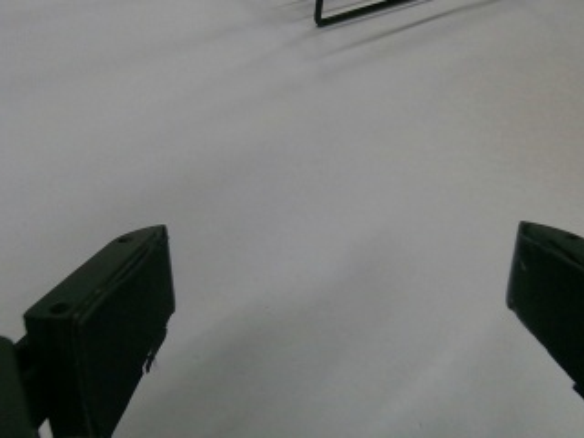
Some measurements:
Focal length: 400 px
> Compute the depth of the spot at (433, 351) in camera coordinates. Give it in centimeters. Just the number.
13.3
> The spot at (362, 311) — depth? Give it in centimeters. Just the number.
14.0
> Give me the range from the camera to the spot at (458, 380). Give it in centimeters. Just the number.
12.9
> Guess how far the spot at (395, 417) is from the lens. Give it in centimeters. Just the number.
12.0
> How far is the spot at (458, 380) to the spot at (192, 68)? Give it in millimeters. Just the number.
191
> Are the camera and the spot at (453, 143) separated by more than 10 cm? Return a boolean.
true
